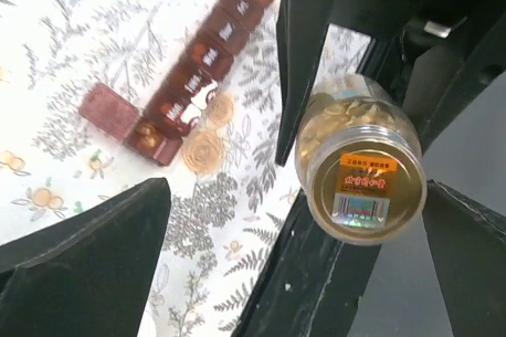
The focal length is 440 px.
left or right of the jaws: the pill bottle Right.
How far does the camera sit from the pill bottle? About 0.138 metres.
